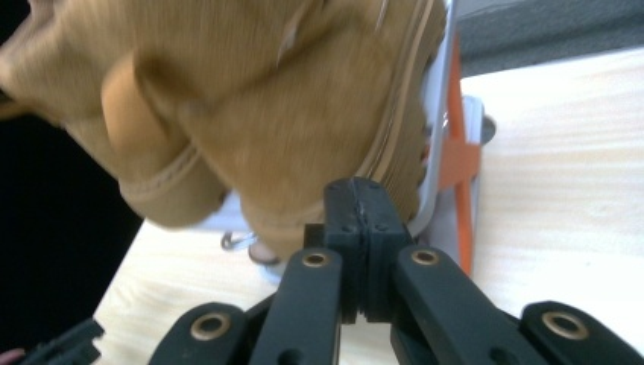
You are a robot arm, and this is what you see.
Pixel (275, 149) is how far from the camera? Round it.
15 cm
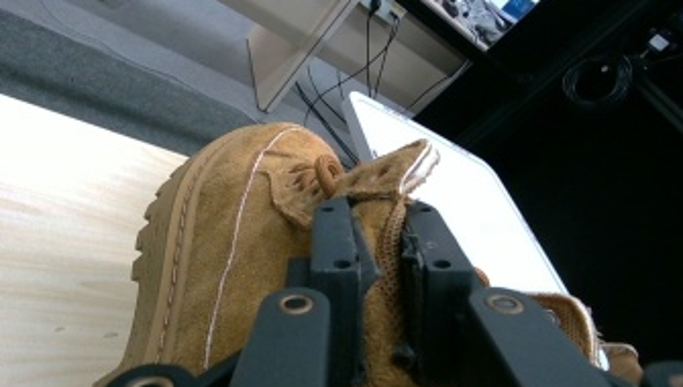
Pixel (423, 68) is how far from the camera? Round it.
178 cm
